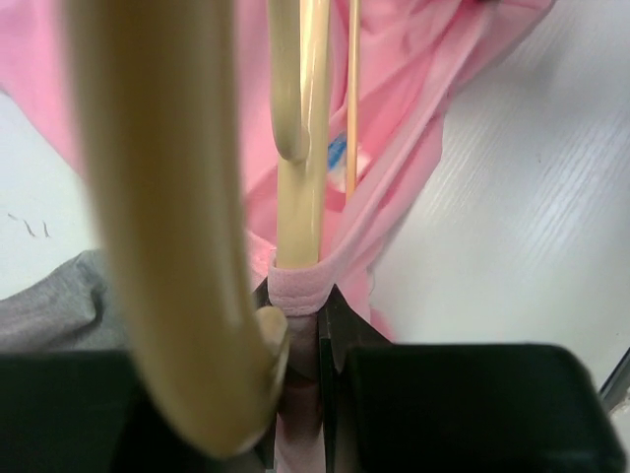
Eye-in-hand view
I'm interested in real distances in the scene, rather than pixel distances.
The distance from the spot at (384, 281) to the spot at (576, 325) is 14.7 cm.
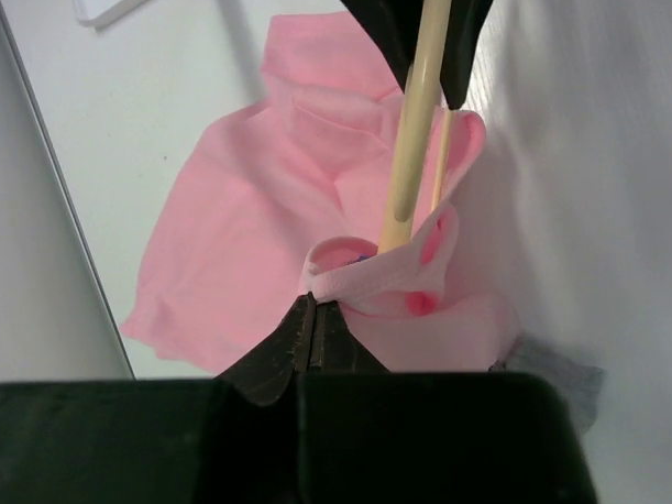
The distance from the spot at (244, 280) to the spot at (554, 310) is 30.0 cm.
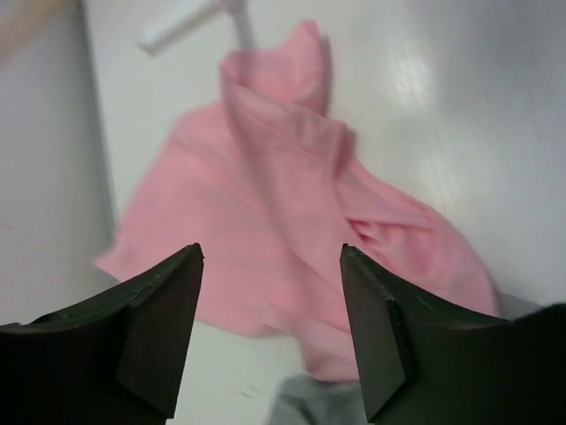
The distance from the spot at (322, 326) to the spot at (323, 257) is 8.3 cm.
